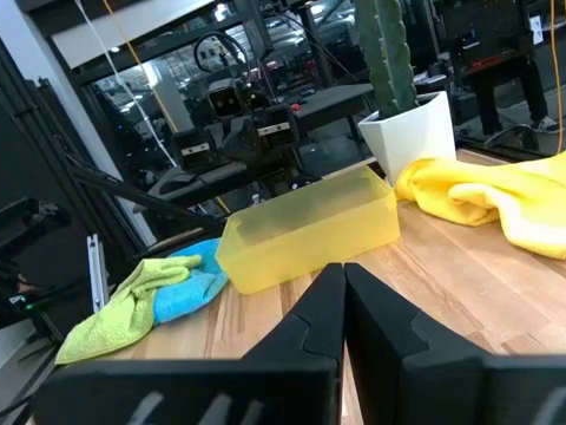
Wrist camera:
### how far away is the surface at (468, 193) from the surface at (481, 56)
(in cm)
233.7

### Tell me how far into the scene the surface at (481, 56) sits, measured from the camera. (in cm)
231.8

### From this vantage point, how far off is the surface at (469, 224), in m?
0.468

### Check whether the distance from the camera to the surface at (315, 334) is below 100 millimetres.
yes

